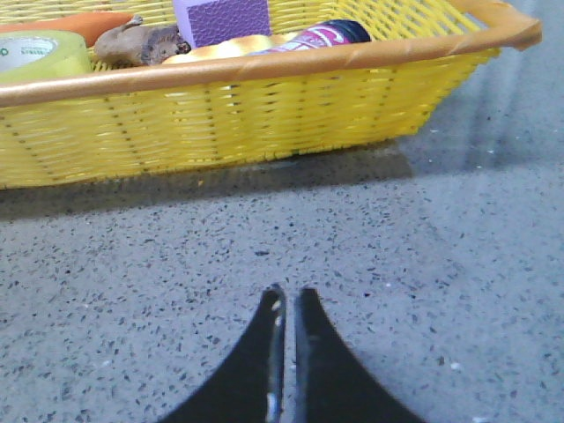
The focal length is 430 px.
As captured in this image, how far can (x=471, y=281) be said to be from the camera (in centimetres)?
17.5

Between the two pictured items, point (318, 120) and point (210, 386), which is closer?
point (210, 386)

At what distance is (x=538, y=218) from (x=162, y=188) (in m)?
0.190

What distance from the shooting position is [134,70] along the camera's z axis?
17.3cm

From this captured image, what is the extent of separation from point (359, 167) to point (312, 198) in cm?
3.9

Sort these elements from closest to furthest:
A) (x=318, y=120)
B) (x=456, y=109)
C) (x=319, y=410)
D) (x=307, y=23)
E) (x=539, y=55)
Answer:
(x=319, y=410) < (x=318, y=120) < (x=456, y=109) < (x=539, y=55) < (x=307, y=23)

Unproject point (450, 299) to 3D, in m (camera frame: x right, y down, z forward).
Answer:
(0.064, 0.038, 0.169)

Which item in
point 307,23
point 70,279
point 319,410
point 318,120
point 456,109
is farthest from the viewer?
point 307,23

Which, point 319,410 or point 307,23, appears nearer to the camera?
point 319,410

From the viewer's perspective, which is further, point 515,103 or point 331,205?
point 515,103

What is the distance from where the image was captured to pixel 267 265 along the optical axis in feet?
0.618

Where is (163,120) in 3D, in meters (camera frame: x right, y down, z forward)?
(-0.055, -0.037, 0.196)

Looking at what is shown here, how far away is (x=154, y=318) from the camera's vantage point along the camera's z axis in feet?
0.556

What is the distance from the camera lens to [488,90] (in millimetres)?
315

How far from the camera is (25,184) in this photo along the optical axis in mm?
231

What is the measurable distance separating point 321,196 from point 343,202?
0.040 ft

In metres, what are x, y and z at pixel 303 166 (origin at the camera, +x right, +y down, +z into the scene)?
(0.011, -0.020, 0.248)

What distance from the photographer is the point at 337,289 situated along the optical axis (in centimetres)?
17.5

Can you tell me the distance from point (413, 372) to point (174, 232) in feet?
0.405

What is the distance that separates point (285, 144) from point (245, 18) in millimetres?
142

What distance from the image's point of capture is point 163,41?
331mm

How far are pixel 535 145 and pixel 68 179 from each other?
10.29 inches

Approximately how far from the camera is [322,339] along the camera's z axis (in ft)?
0.282
